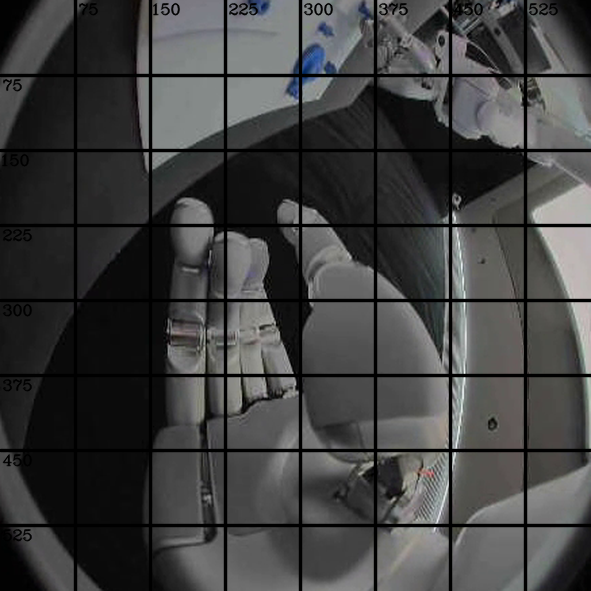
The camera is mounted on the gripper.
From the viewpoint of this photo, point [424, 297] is 1256mm away.
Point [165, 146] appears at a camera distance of 131mm.
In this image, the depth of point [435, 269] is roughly 1542mm.
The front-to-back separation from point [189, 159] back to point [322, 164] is 797mm.
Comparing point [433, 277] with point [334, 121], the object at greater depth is point [433, 277].
